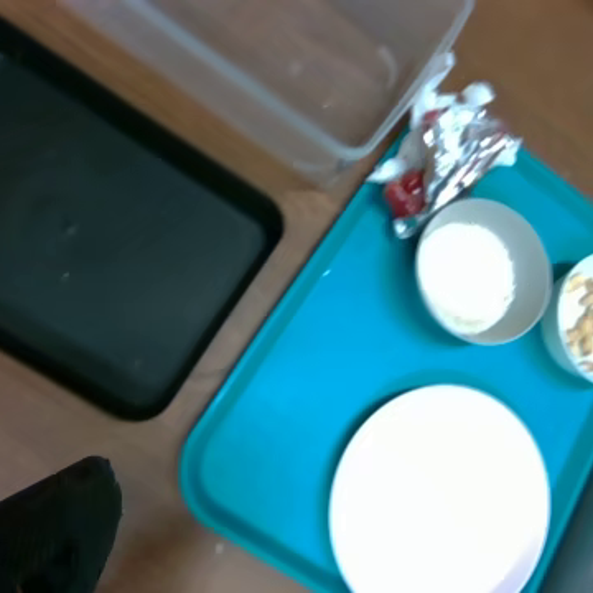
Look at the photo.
### What's the approach distance from the fingertips to the teal tray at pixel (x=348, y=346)?
About 304mm

### Compute the distance along the gripper's forward axis from the finger tips to the white plate at pixel (x=440, y=503).
About 244mm

### Shift needed to aim at the white plate at pixel (x=440, y=503), excluding any forward motion?
54mm right; 266mm down

